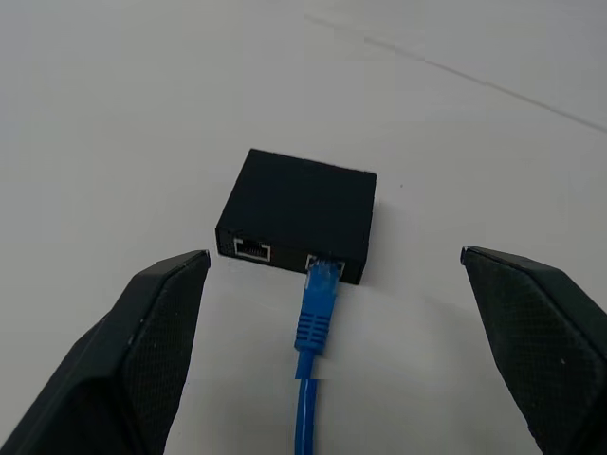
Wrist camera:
<question>Can you see a small black box? True or false?</question>
<answer>True.</answer>
